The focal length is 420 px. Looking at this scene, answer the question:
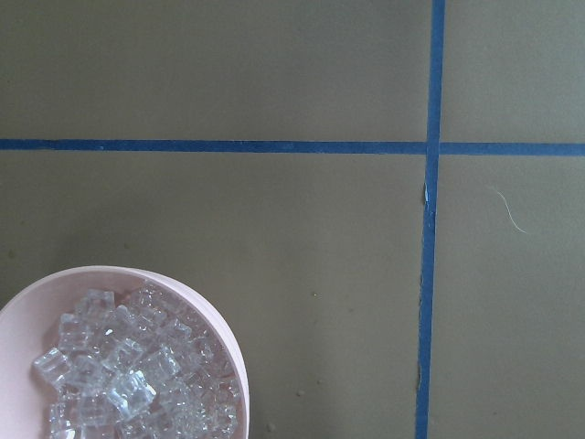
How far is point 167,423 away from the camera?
0.336 meters

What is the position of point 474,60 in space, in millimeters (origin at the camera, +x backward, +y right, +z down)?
(-348, 149, -130)

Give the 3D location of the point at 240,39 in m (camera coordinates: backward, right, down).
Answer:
(-0.366, -0.046, -0.154)

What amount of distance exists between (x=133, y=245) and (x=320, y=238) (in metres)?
0.169

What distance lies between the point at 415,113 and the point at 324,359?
22.5cm

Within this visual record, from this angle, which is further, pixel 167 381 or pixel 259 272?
pixel 259 272

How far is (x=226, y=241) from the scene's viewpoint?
0.375m

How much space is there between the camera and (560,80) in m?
0.342

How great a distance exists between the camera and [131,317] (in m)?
0.340

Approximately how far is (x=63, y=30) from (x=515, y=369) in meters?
0.495

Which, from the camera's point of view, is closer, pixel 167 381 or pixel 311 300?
pixel 167 381

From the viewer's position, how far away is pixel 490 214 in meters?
0.351

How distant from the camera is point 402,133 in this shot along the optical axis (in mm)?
356

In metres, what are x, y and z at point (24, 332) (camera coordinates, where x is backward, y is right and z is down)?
(-0.323, -0.207, 0.088)

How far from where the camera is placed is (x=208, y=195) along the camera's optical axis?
37.4cm

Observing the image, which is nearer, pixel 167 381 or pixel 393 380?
pixel 167 381

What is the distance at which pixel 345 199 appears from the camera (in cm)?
36.3

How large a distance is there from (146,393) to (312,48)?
306mm

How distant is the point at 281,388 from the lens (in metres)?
0.374

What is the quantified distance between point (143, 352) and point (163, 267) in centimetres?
7.8

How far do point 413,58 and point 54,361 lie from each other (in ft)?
1.271
